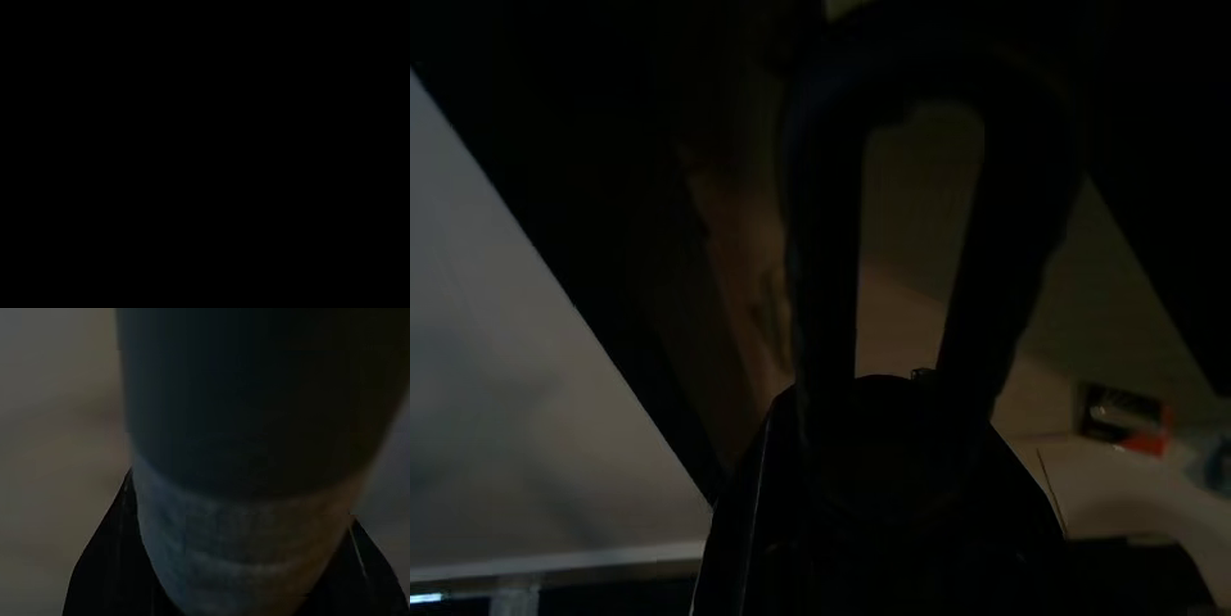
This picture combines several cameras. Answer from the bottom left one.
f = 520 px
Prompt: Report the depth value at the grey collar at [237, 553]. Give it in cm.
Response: ~5.9 cm

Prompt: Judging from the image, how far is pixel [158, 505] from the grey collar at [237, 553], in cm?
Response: ~1.0 cm

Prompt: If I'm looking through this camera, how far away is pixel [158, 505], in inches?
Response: ~2.4 in

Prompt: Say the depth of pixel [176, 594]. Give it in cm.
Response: ~6.7 cm

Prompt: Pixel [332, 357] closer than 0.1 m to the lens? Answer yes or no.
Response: yes

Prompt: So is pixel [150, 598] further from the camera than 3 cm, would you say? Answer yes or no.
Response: yes

